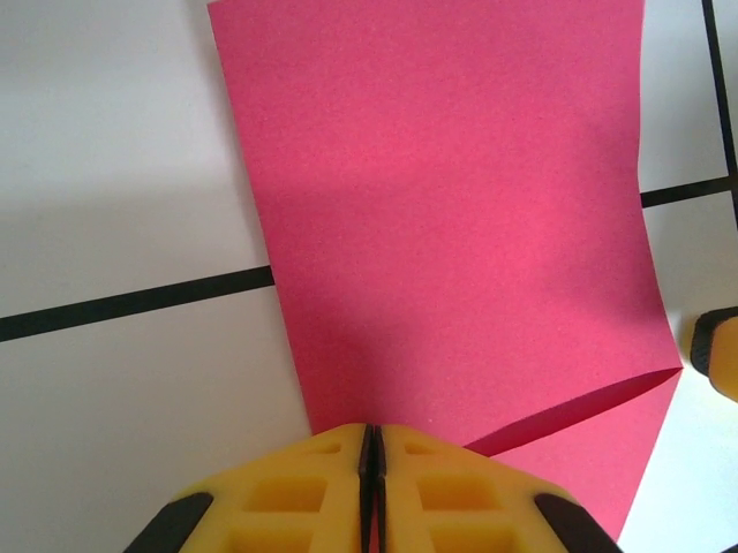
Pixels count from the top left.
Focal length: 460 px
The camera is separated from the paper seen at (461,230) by 10.1 cm.
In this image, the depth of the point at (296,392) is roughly 9.1 cm.
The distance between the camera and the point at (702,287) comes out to 12.2 cm.
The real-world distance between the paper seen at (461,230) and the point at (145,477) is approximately 8.0 cm.
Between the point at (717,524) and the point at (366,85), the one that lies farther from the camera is the point at (717,524).
